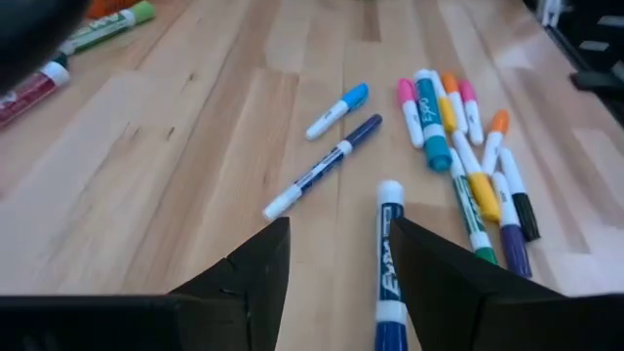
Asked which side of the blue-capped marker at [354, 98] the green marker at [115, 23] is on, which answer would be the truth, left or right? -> left
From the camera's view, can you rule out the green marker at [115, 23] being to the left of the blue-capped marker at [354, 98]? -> no
